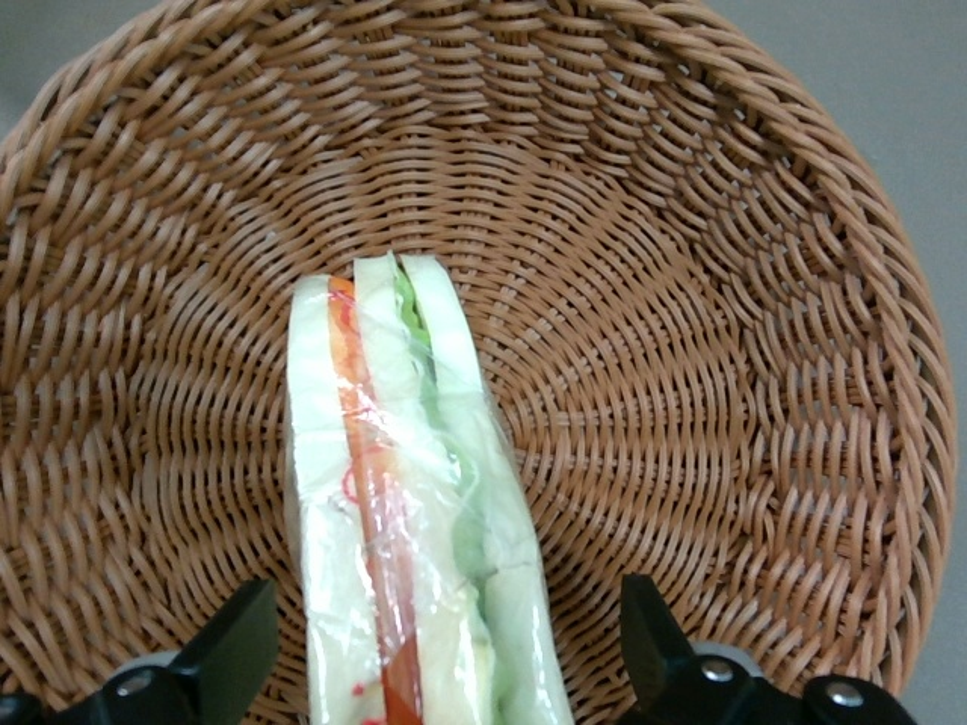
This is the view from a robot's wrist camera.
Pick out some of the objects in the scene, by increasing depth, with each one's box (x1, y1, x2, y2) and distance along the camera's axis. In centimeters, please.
1. wrapped sandwich: [287, 255, 573, 725]; 12.8 cm
2. brown wicker basket: [0, 0, 955, 723]; 20.9 cm

